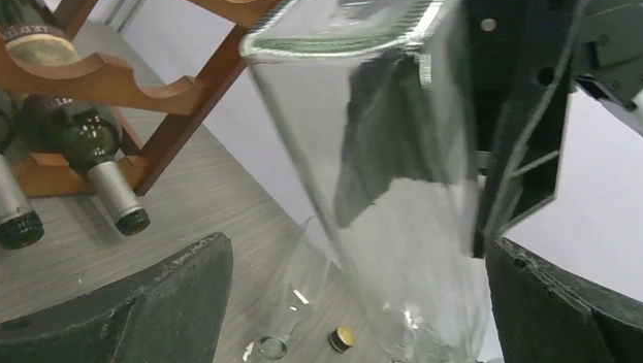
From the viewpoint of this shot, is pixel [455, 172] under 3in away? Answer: No
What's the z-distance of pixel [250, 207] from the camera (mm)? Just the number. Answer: 662
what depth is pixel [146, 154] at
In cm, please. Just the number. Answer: 49.6
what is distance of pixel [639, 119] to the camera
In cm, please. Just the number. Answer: 27.7
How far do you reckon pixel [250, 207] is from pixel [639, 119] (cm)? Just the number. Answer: 50.3
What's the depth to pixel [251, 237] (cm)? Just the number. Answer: 60.6
